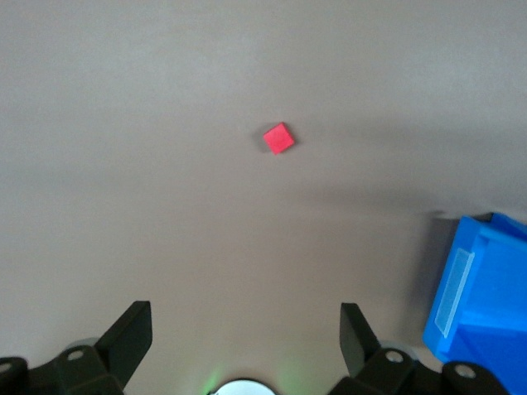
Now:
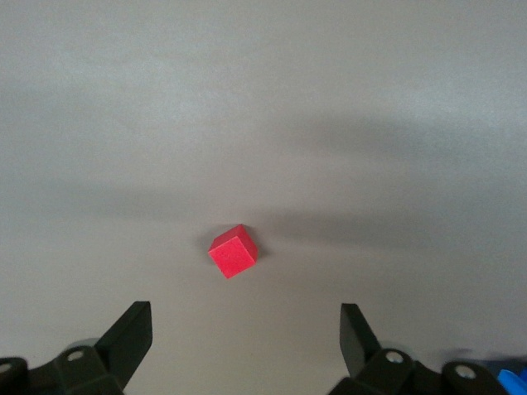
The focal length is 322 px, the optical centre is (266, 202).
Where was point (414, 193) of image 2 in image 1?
[404, 94]
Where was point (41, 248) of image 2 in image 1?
[154, 147]
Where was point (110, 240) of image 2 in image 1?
[200, 139]
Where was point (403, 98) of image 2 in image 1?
[394, 27]
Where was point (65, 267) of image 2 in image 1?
[169, 160]
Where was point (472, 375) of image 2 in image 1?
on the gripper
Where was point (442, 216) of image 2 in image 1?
[423, 109]
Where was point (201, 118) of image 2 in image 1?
[261, 50]
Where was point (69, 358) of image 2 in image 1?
on the gripper
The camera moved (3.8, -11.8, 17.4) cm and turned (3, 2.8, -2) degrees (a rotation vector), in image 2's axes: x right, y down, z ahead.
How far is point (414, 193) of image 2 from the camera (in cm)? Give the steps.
In image 1: (404, 94)
Lens distortion: small
Corrected for the turn = (404, 94) rotated by (-3, -2.8, 2) degrees = (387, 119)
Disparity in y = 119 − 193 = -74 px
Pixels from centre = 119 − 202 = -83 px
Depth = (focal length × move down − pixels from centre × move ahead) ÷ disparity = (322 × (-11.8) − (-83) × 17.4) ÷ (-74) = (-3799.6 − (-1444.2)) ÷ (-74) = -2355.4 ÷ (-74) = 31.8 cm
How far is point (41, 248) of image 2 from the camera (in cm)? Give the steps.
In image 1: (154, 147)
Lens distortion: small
Corrected for the turn = (154, 147) rotated by (-3, -2.8, 2) degrees = (139, 159)
Disparity in x = 139 − 41 = 98 px
Pixels from centre = 139 − 266 = -127 px
Depth = (focal length × move right − pixels from centre × move ahead) ÷ disparity = (322 × 3.8 − (-127) × 17.4) ÷ 98 = (1223.6 − (-2209.8)) ÷ 98 = 3433.4 ÷ 98 = 35.0 cm
